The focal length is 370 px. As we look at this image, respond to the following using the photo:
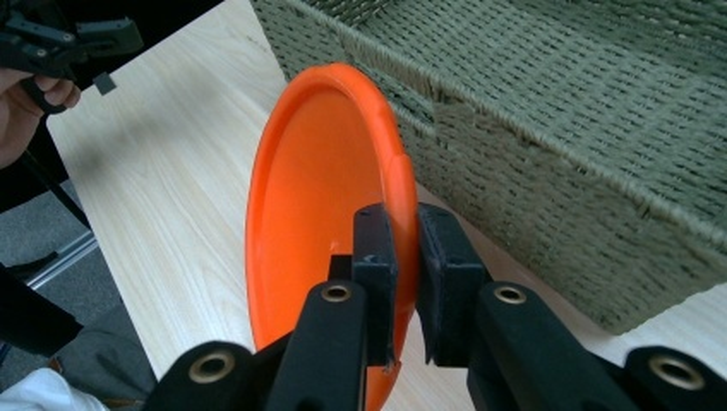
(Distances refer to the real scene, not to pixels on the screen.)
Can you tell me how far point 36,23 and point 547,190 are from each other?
0.413m

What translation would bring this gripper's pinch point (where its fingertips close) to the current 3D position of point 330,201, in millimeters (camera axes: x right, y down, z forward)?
(-26, -9, 86)

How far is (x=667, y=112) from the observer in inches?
11.52

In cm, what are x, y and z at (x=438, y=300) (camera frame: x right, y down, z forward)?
(1.5, 1.9, 7.3)

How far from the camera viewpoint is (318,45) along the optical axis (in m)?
0.289

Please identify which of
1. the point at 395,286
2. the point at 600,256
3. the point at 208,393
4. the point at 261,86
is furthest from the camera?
the point at 261,86

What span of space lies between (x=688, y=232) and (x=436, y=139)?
0.138 m

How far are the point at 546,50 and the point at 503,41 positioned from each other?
0.137 feet

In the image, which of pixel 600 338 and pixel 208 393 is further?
pixel 600 338

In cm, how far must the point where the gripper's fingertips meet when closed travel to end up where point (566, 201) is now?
11.5

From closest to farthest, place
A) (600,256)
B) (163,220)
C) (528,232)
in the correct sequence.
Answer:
1. (600,256)
2. (528,232)
3. (163,220)

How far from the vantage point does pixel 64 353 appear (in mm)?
406

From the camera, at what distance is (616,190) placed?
0.154m

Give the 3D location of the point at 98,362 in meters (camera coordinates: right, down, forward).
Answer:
(-0.275, 0.164, 0.385)

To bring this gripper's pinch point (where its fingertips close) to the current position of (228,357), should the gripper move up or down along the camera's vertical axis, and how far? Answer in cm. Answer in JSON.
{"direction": "down", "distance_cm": 1.7}

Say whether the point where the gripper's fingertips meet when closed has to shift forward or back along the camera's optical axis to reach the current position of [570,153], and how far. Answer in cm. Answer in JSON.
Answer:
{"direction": "forward", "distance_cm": 5.0}

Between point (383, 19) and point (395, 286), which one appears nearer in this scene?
point (395, 286)

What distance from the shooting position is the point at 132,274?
0.330 m

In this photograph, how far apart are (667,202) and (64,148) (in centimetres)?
57.3

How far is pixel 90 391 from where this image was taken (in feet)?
1.206

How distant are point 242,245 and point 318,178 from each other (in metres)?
0.148

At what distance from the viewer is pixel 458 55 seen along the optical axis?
1.226 ft

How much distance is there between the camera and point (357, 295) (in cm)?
6.8

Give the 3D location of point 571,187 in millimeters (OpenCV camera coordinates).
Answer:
(98, -8, 173)

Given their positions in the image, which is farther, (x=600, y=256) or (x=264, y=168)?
(x=264, y=168)

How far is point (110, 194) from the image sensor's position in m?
0.389

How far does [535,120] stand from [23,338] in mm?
636
